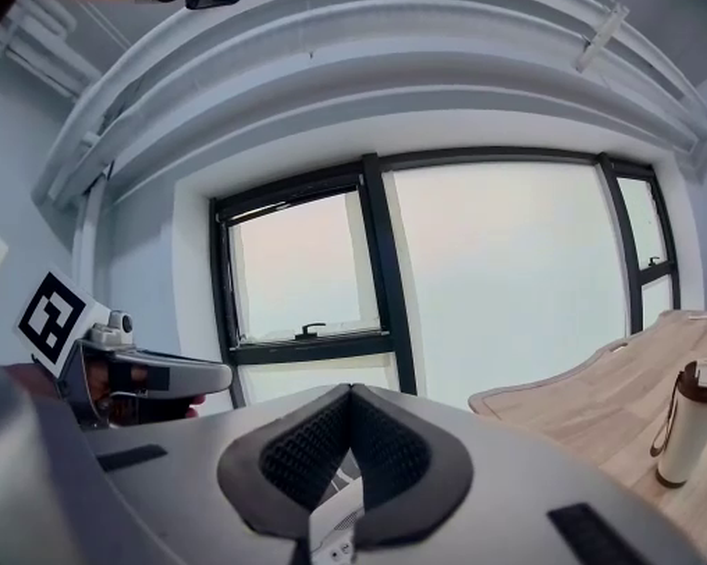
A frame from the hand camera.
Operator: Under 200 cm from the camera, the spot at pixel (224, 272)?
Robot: Yes.
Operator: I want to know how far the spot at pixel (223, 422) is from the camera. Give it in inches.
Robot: Roughly 2.5 in.
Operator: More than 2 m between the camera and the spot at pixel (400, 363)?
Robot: No.
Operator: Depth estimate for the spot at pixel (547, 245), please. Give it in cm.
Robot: Roughly 90.6 cm.
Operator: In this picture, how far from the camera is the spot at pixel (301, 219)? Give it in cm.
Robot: Roughly 107.3 cm.
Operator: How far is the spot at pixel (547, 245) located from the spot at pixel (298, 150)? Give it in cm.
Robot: Roughly 137.2 cm.
